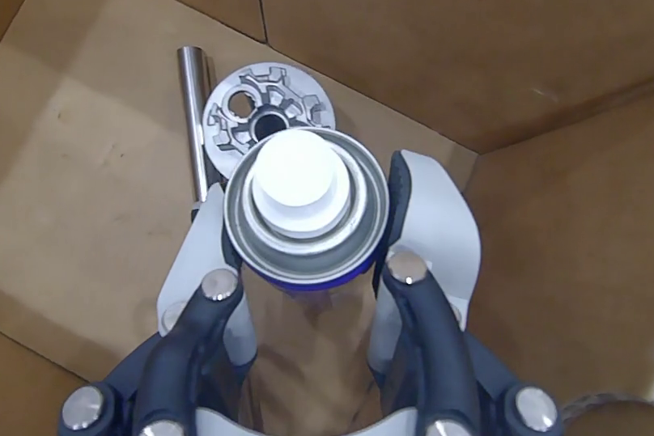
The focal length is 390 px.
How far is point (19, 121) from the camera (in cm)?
22.3
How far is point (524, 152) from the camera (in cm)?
18.3
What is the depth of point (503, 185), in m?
0.190
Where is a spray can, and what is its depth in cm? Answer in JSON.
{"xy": [308, 197], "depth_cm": 8.8}
